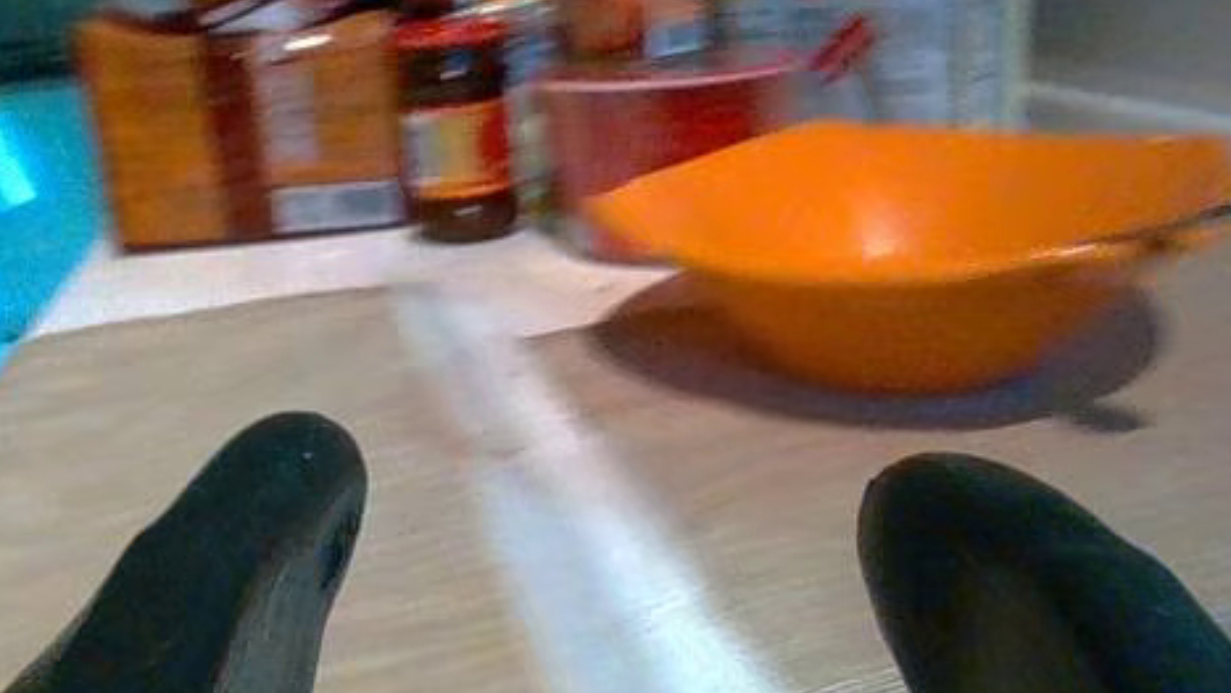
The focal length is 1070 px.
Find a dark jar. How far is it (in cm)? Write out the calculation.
Location: (457, 169)
Edge pixels: (448, 19), (464, 239)
Apparent size = √((464 - 448)² + (239 - 19)²) = 221 px
Physical size ≈ 10.7 cm
Distance from the camera = focal length × physical size / apparent size = 1070 × 10.7 / 221 = 51.8 cm
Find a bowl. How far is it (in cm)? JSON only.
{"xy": [995, 262], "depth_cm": 25.9}
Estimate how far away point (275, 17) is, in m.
0.542
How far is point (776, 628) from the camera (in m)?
0.229
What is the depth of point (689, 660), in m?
0.223
